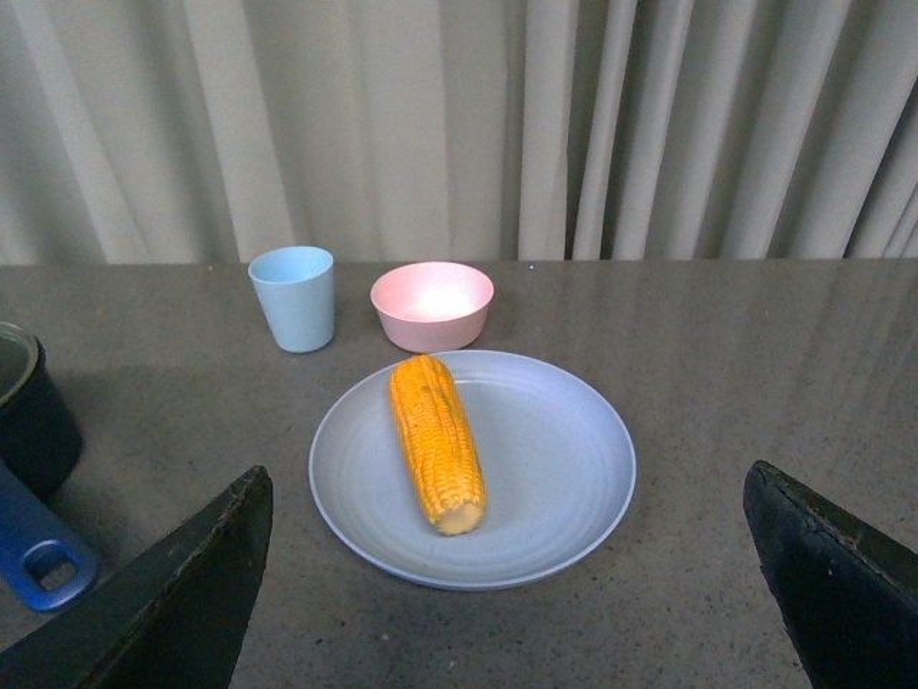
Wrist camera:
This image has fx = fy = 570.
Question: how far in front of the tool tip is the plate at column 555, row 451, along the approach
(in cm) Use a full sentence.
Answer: The remaining forward travel before the fingers are even with the plate at column 555, row 451 is 25.1 cm.

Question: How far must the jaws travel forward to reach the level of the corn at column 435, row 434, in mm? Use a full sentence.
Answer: The forward offset of the corn at column 435, row 434 from the gripper's fingertips along the tool axis is 222 mm.

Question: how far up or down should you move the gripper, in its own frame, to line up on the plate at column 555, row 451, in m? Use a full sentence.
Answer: The TCP, moving up or down in the gripper frame to center on the plate at column 555, row 451, needs to go 0.204 m down.

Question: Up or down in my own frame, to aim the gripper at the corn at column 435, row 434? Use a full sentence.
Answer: For pointing at the corn at column 435, row 434, the required vertical shift in the gripper frame is down.

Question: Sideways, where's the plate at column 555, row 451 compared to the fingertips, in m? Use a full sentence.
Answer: The left/right displacement of the plate at column 555, row 451 relative to the tool tip is 0.062 m to the right.

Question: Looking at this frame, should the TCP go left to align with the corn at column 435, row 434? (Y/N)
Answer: Y

